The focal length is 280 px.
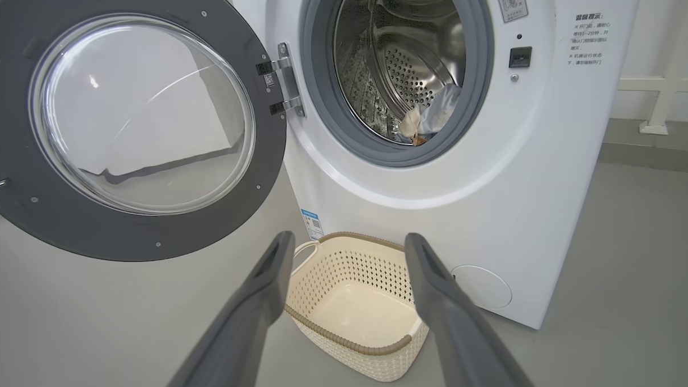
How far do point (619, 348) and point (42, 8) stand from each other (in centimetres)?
93.0

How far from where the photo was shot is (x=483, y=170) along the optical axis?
1.295ft

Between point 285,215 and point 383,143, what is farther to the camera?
point 285,215

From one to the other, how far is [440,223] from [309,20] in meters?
0.400

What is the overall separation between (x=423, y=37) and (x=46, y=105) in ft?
2.264

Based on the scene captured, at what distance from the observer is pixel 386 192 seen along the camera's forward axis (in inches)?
21.18

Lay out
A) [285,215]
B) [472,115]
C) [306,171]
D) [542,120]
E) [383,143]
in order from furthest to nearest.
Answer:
[285,215] → [306,171] → [383,143] → [472,115] → [542,120]

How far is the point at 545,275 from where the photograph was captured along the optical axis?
0.400 meters

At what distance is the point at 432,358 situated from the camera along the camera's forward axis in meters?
0.466

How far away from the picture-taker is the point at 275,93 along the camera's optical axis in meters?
0.520

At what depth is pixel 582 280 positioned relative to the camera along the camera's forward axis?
21.33 inches

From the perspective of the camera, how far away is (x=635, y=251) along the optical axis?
0.580 m

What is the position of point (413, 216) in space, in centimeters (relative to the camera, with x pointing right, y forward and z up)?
(12.6, 50.4, -4.2)

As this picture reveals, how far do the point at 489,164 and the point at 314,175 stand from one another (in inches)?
14.13

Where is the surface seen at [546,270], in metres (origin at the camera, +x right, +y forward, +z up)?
(0.291, 0.396, -0.111)

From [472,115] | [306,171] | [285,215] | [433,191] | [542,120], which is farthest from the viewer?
[285,215]

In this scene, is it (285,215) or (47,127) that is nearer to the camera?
(47,127)

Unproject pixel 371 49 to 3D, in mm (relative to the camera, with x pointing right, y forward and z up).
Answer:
(69, 688, 359)

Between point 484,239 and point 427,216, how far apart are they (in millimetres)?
96

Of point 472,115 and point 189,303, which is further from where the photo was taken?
point 189,303

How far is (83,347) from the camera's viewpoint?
0.623 m

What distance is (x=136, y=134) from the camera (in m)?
0.381

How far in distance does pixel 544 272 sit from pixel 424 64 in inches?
20.32
